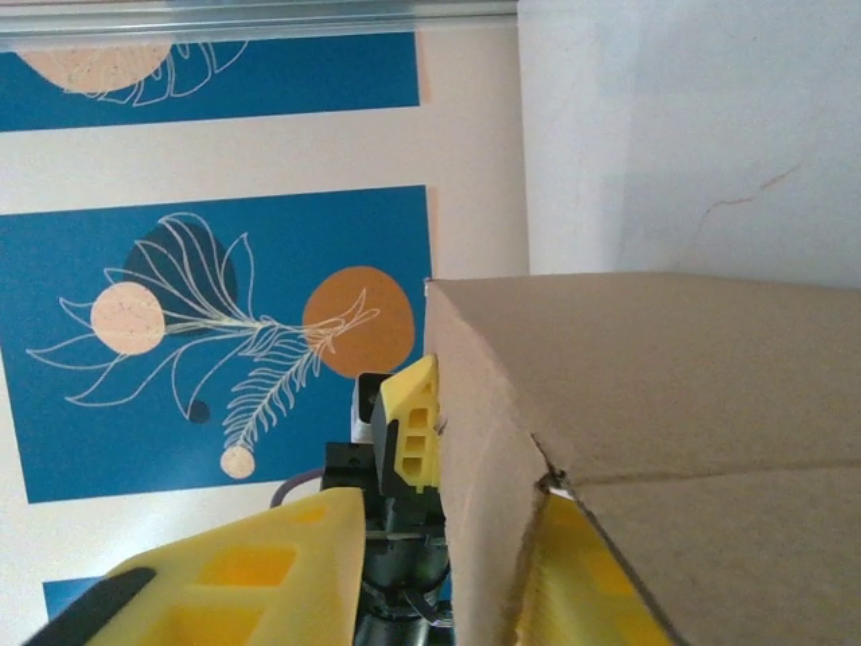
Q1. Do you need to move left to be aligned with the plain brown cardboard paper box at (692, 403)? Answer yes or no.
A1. No

